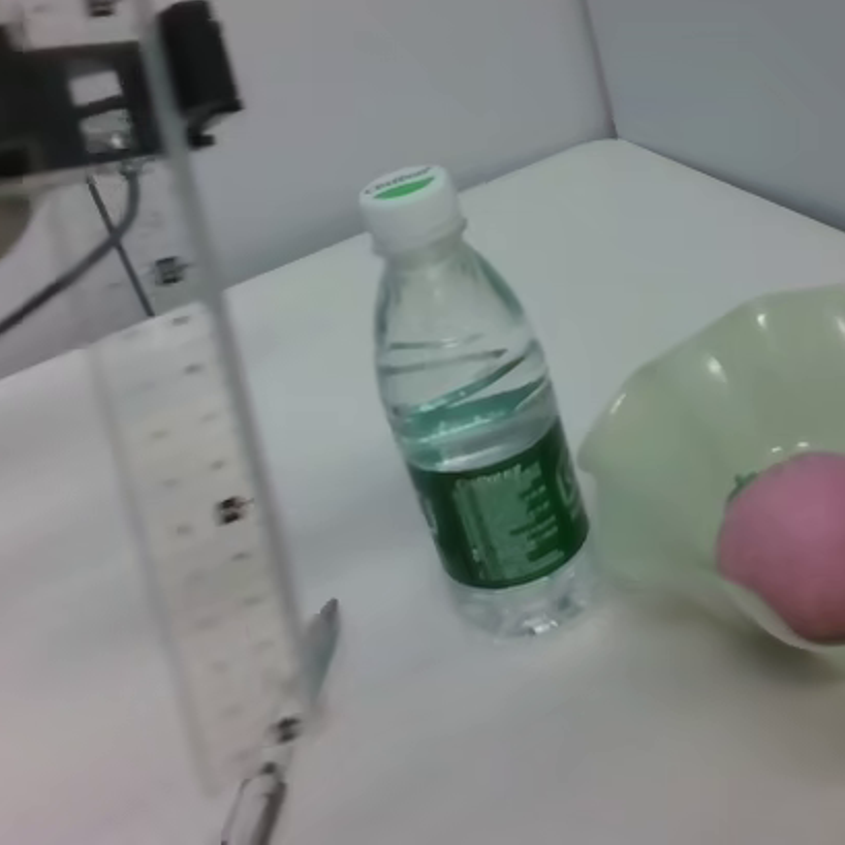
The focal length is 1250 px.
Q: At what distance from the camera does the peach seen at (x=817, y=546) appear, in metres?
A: about 0.400 metres
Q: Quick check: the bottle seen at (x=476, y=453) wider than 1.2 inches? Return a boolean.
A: true
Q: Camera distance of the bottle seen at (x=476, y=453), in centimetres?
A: about 42.7 centimetres
